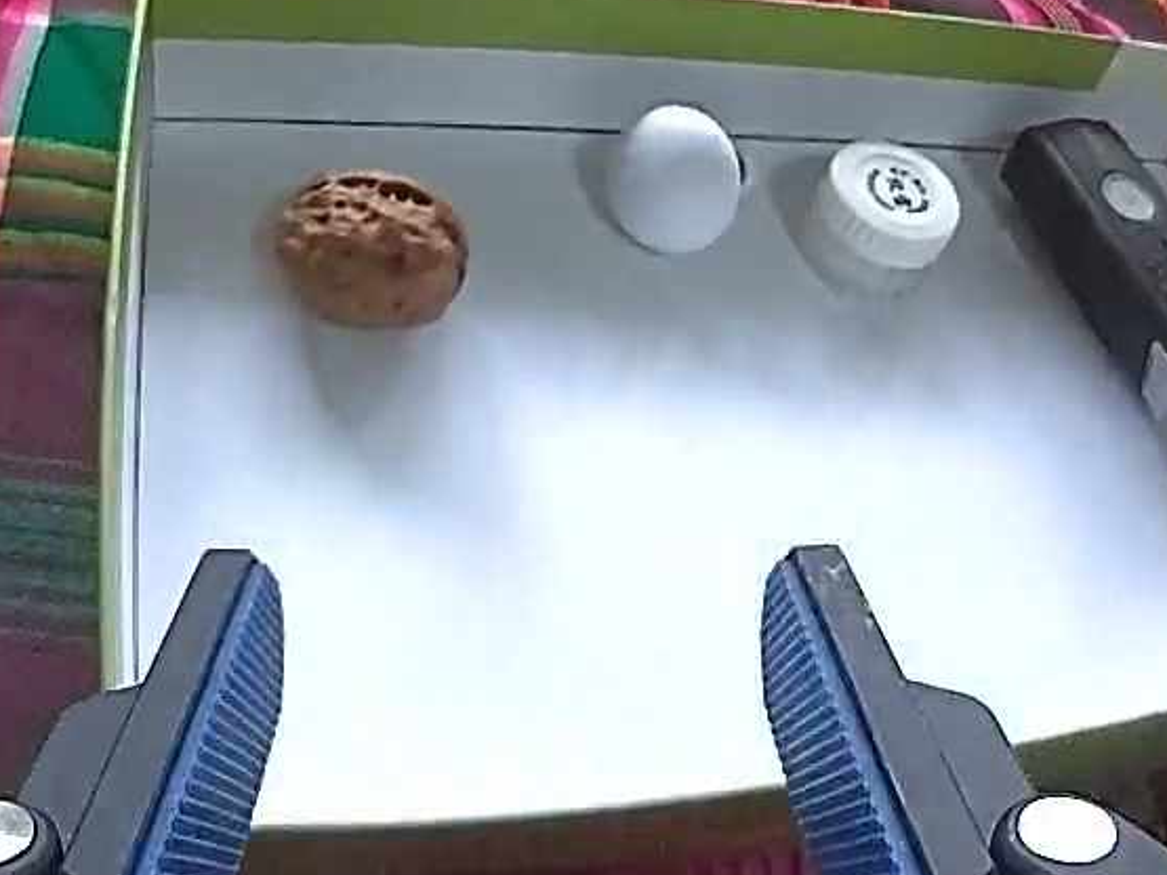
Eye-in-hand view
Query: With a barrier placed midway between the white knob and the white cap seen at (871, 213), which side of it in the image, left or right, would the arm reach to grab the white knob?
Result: Left
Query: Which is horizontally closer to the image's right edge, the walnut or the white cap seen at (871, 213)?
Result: The white cap
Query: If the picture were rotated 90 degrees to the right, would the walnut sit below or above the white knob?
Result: Above
